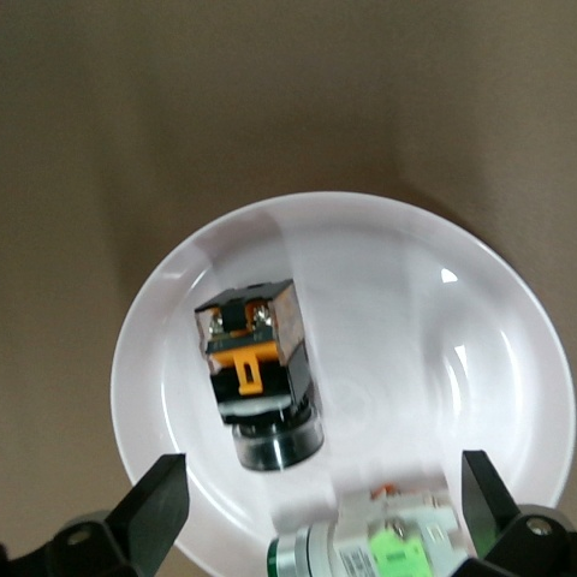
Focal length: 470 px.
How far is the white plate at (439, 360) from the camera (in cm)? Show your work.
Actual size ≈ 17.7 cm
Edge pixels: (114, 423), (548, 319)
Size in the image = sqrt((548 - 114)^2 + (423 - 319)^2) = 446 px
Depth = focal length * actual size / size in the image = 470 * 17.7 / 446 = 18.7 cm
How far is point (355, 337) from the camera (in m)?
0.19
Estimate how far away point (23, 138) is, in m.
0.19
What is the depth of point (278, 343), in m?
0.16
